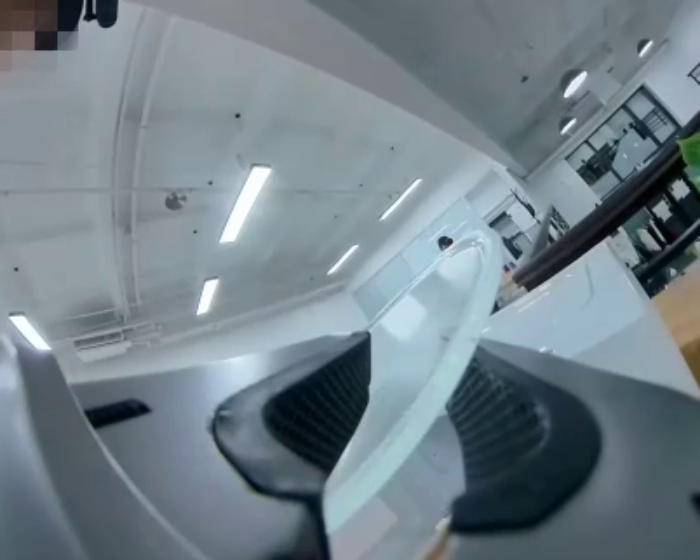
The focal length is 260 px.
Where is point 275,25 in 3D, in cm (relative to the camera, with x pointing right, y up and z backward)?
(-31.9, 85.7, -65.9)

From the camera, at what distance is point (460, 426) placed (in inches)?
4.07

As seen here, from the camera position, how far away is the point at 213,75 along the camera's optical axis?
171.1 cm

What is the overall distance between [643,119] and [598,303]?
625.2 cm

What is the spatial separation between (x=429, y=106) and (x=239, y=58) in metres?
1.645

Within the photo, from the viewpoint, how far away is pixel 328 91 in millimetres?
2273

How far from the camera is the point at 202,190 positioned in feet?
8.990

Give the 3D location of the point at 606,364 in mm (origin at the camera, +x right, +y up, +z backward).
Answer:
(186, -79, -146)

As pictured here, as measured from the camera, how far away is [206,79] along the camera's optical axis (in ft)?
5.622

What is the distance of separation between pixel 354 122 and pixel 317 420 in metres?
3.279

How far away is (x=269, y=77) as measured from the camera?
6.310 feet

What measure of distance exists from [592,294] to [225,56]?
2.613 metres

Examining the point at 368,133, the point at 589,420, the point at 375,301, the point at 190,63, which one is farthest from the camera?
the point at 375,301

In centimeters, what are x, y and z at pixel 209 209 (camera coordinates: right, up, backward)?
(-172.3, 76.8, -304.5)

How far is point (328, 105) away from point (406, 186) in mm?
2366

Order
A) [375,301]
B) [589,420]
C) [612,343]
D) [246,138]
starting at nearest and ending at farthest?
[589,420] → [612,343] → [246,138] → [375,301]

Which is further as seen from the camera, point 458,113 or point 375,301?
point 375,301

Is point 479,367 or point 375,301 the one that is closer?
point 479,367

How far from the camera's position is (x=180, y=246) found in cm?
333.8

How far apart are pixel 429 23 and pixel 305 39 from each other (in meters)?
1.517

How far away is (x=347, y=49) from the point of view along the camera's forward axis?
2.839 ft

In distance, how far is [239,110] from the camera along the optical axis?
6.959ft

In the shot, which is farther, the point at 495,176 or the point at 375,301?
the point at 375,301
